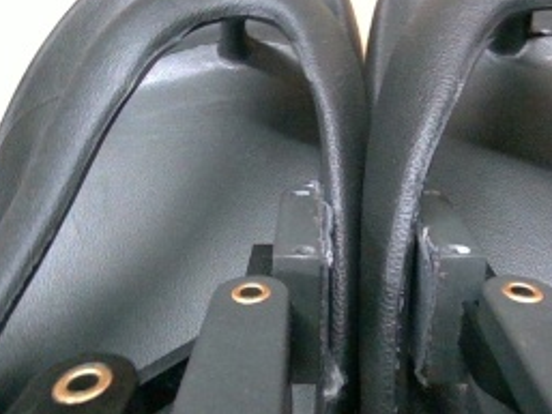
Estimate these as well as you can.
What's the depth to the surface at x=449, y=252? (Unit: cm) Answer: 7.2 cm
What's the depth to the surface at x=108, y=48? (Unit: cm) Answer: 9.7 cm
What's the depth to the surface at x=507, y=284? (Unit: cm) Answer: 6.8 cm
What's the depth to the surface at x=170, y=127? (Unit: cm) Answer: 16.5 cm
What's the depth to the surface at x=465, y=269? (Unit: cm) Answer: 7.1 cm
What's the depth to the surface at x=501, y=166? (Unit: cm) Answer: 11.4 cm
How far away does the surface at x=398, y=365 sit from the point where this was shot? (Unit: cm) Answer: 8.2 cm
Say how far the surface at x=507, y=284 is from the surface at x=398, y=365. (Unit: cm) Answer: 2.6 cm
